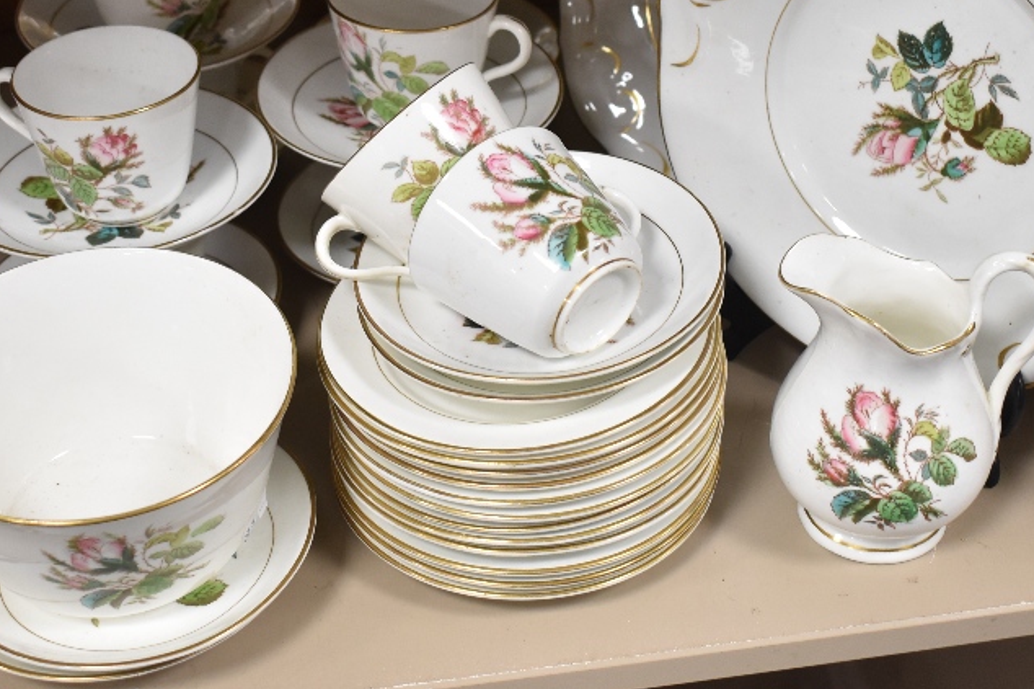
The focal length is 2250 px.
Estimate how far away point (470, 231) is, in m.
0.87
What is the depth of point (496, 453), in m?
0.86
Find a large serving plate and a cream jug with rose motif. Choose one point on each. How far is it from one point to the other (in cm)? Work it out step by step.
Large serving plate: at (925, 87), depth ≈ 95.9 cm
Cream jug with rose motif: at (892, 394), depth ≈ 88.4 cm
Difference across the image ≈ 12.6 cm
Depth difference = 95.9 - 88.4 = 7.5 cm
Distance = √(difference across the image² + depth difference²) = √(12.6² + 7.5²) = 14.7 cm
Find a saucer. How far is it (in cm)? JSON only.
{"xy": [124, 634], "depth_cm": 87.3}
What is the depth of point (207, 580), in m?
0.88
